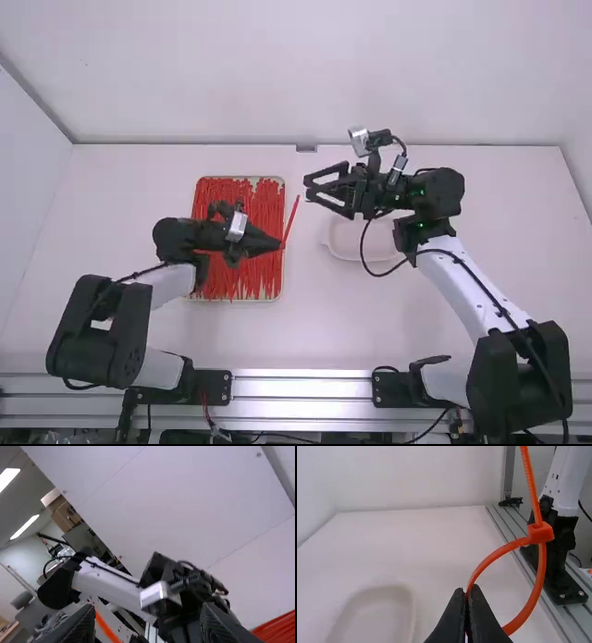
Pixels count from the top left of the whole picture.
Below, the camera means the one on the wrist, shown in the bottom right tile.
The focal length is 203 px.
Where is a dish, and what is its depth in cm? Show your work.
Location: (374, 604)
Edge pixels: (340, 615), (415, 615)
Apparent span = 415 - 340 = 75 px
Actual span ≈ 14.4 cm
Distance from the camera = focal length * actual span / apparent span = 203 * 14.4 / 75 = 39.0 cm
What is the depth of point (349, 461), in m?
0.837
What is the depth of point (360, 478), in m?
0.876
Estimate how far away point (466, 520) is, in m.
0.832
